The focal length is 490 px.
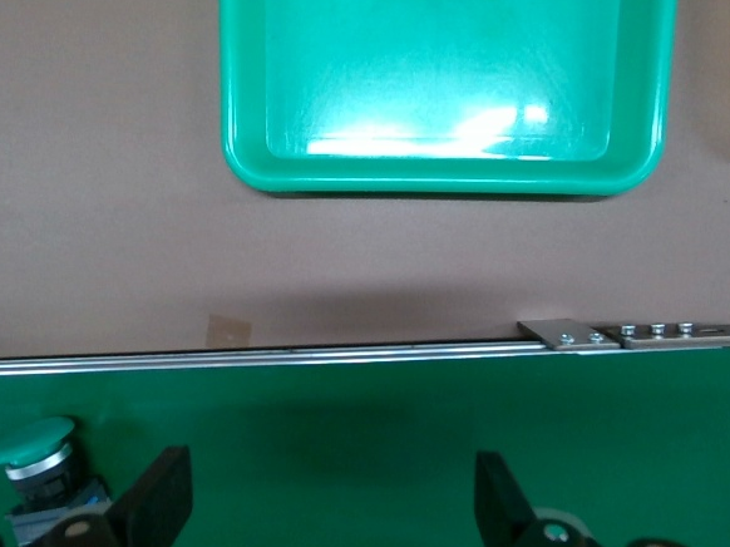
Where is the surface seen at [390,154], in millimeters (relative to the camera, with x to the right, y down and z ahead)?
(16, -73, 303)

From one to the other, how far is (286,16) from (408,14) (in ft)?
0.244

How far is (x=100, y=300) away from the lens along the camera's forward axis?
0.328 meters

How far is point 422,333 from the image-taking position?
0.313 m

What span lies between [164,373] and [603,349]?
22.6cm

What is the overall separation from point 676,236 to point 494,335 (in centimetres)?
12.6

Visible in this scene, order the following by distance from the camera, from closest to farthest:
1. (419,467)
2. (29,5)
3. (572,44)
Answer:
(419,467)
(572,44)
(29,5)

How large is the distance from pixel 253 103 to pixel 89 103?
0.111 metres

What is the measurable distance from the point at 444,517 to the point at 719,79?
29.8cm

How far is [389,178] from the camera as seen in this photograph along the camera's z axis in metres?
0.280

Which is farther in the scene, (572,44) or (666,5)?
(572,44)

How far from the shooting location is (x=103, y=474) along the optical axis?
26.4cm

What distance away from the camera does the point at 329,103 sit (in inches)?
11.93

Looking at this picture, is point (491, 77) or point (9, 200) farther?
point (9, 200)

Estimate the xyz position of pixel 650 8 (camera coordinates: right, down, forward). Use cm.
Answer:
(15.9, -14.8, 27.1)

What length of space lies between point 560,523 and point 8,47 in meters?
0.397

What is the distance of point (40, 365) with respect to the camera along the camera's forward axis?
0.882 ft

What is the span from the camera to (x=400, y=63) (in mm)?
298

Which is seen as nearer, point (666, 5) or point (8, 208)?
point (666, 5)

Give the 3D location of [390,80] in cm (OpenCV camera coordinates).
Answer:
(1.6, -11.8, 29.9)

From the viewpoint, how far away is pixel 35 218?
325mm

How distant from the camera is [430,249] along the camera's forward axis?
308 mm

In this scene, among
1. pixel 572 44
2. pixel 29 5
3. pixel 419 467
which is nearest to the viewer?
pixel 419 467
